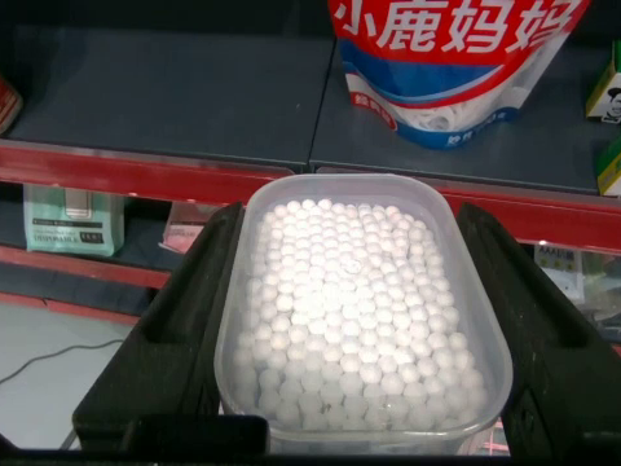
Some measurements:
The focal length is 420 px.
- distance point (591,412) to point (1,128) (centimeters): 45
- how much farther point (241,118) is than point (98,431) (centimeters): 27
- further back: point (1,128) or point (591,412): point (1,128)
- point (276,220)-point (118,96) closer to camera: point (276,220)
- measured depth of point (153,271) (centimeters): 78
